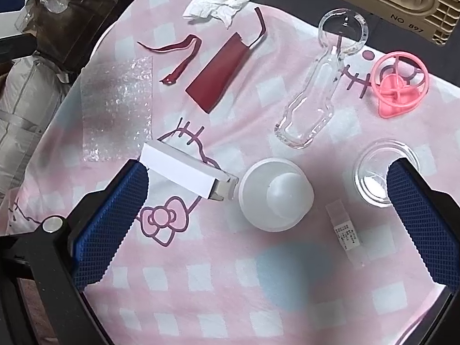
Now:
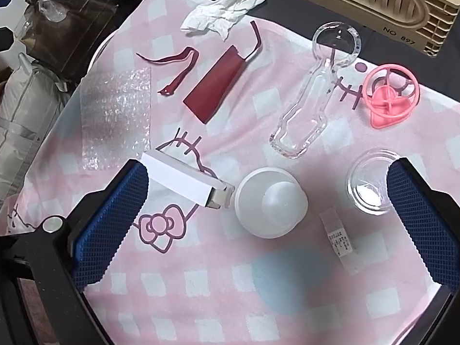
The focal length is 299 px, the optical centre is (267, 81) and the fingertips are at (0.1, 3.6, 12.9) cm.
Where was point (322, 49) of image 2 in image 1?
[328, 36]
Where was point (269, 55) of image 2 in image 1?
[274, 43]
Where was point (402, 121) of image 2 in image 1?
[410, 111]
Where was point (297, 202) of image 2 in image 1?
[303, 194]
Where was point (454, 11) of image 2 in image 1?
out of view
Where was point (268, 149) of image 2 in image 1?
[272, 139]
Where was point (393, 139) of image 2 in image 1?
[401, 129]
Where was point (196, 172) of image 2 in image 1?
[199, 163]
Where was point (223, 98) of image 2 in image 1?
[226, 86]
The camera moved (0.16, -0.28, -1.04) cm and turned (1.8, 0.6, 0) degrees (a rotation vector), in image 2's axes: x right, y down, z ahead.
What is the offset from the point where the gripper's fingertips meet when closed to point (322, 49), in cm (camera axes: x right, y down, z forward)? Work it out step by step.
In image 1: (328, 36)
Lens distortion: small
With the camera's turn undone = (328, 36) rotated by (-1.8, -0.6, 0) degrees = (324, 46)
Parallax in y = 46 - 49 = -3 px, too small to triangulate
Estimated depth ≈ 37.4 cm
Right of the camera = (x - centre x) * depth / focal length = (322 - 267) * 37.4 / 299 = 6.9 cm
Down from the camera = (y - centre y) * depth / focal length = (49 - 81) * 37.4 / 299 = -4.0 cm
From the fingertips = (right, down, depth) - fingertips = (6.9, -4.0, 37.4) - (0.1, 3.6, 12.9) = (6.8, -7.6, 24.5) cm
Between the fingers? no
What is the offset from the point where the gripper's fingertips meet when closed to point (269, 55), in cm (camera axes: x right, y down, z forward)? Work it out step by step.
In image 1: (274, 43)
Lens distortion: small
With the camera's turn undone = (274, 43) rotated by (-1.8, -0.6, 0) degrees = (271, 53)
Parallax in x = 271 - 269 = 2 px, too small to triangulate
Estimated depth ≈ 37.9 cm
Right of the camera = (x - centre x) * depth / focal length = (269 - 267) * 37.9 / 299 = 0.3 cm
Down from the camera = (y - centre y) * depth / focal length = (55 - 81) * 37.9 / 299 = -3.3 cm
From the fingertips = (right, down, depth) - fingertips = (0.3, -3.3, 37.9) - (0.1, 3.6, 12.9) = (0.2, -6.9, 25.0) cm
Between the fingers? no
